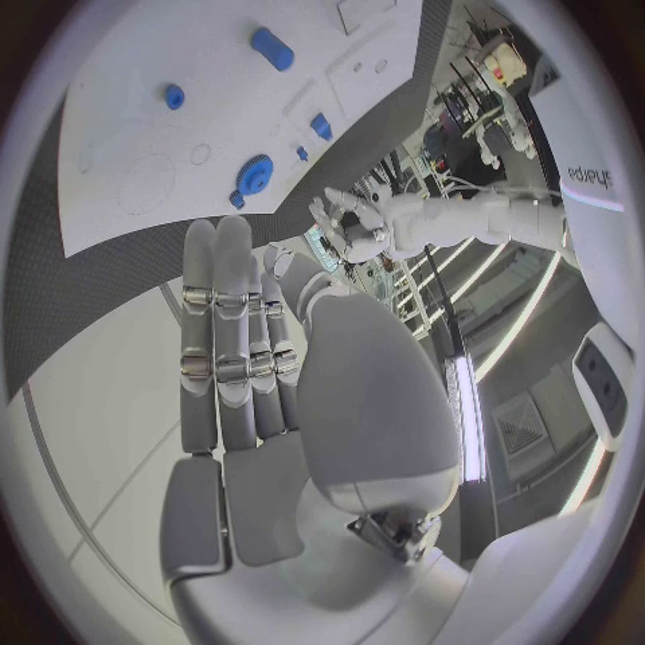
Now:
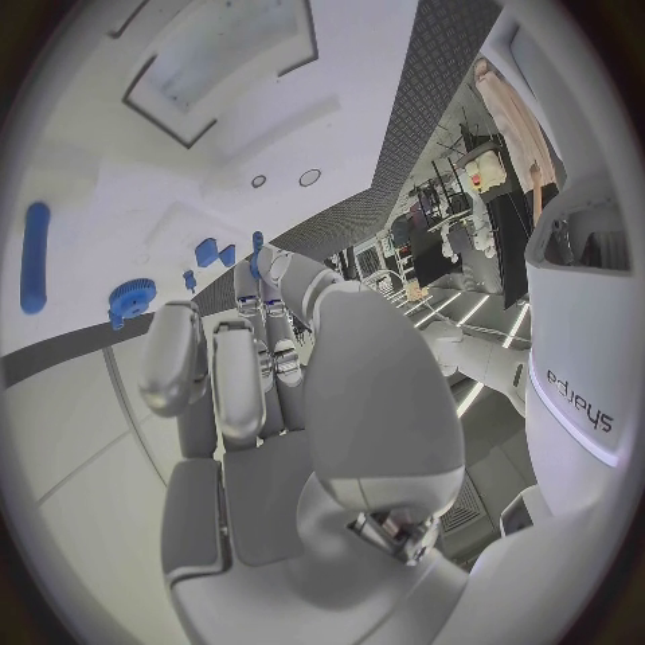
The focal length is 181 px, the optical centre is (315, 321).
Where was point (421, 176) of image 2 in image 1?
[443, 81]
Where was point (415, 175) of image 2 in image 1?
[437, 81]
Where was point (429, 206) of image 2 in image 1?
[458, 110]
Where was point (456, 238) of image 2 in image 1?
[493, 140]
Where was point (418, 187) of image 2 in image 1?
[442, 93]
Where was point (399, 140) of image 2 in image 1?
[428, 33]
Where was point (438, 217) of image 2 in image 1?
[470, 120]
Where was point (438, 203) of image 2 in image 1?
[467, 106]
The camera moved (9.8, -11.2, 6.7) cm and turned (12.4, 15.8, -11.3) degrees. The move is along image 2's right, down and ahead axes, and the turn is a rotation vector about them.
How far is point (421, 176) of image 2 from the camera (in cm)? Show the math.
Match in image 1: (443, 81)
Lens distortion: too large to triangulate
Estimated depth ≈ 165.4 cm
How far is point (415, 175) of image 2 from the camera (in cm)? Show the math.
Match in image 1: (437, 81)
Lens distortion: too large to triangulate
Estimated depth ≈ 160.6 cm
